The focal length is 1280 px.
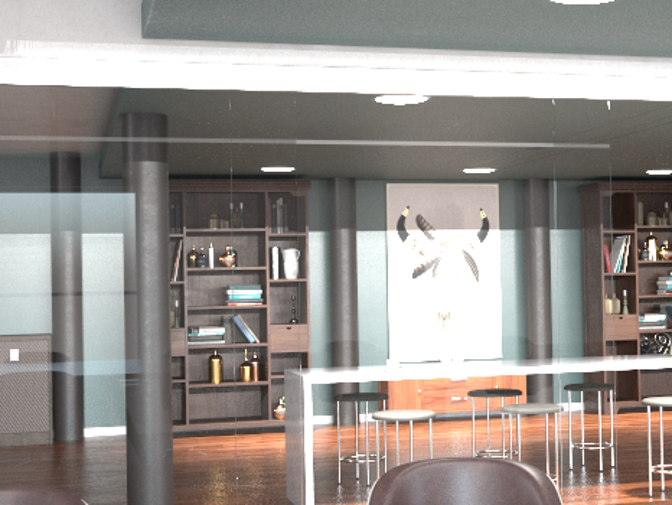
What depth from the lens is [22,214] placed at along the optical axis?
4591mm

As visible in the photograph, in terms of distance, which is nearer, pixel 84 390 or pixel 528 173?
pixel 84 390

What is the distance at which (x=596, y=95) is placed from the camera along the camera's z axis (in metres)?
5.02

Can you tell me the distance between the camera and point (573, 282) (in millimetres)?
5009

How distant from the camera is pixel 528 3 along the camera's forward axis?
4.00 meters

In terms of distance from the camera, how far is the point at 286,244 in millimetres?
4773

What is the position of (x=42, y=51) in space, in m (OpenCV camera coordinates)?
(-1.00, -0.69, 4.53)

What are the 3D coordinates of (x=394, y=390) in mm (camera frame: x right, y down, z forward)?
(222, 521, 4838)

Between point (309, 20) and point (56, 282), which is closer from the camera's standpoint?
point (309, 20)

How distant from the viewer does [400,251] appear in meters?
4.86

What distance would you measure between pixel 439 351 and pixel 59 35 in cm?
179

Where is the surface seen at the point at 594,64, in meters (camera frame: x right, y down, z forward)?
(1.01, -0.74, 4.95)

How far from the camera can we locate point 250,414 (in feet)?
15.5

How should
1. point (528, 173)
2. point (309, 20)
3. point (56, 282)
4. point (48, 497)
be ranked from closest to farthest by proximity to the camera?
point (48, 497) < point (309, 20) < point (56, 282) < point (528, 173)

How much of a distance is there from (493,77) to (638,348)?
6342 mm

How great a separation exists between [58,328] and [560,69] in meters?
2.10

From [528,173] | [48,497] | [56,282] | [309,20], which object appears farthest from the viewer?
[528,173]

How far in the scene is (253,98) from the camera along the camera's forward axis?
476cm

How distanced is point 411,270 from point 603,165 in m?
0.90

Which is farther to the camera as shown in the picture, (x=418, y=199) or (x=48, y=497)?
(x=418, y=199)

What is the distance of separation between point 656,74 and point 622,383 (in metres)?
6.49

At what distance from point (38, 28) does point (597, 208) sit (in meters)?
2.21

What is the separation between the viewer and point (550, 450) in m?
4.96
